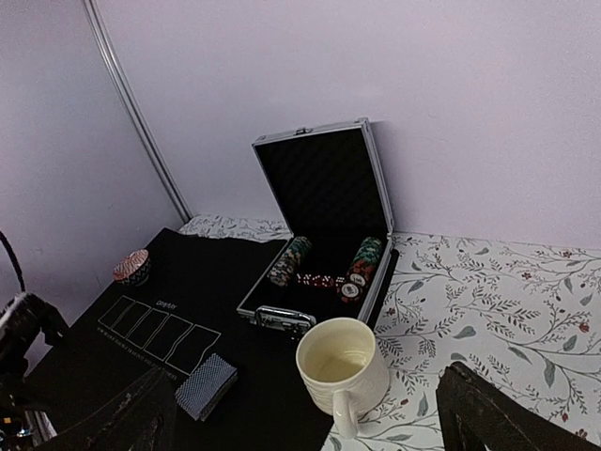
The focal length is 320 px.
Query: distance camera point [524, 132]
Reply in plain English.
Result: Somewhere near 0.357 metres.
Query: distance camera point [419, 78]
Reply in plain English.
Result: Somewhere near 0.402 metres.
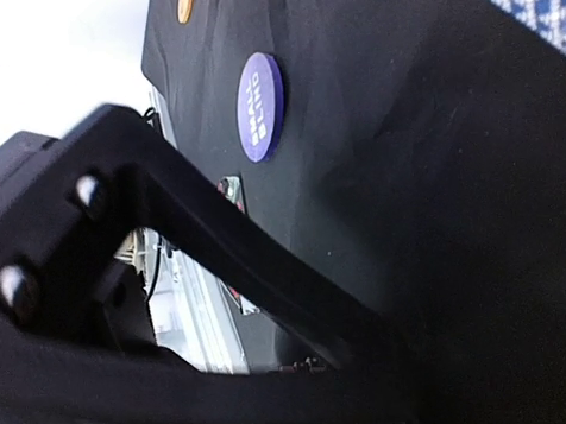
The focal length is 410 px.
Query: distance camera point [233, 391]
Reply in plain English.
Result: Somewhere near 0.054 metres.
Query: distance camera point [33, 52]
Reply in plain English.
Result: Somewhere near 0.485 metres.
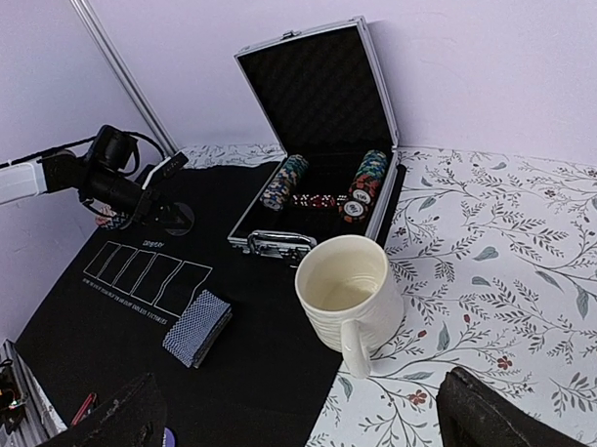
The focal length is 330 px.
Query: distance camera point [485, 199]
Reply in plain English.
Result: Somewhere near 0.399 metres.
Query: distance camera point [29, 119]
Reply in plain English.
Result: Somewhere near 0.596 metres.
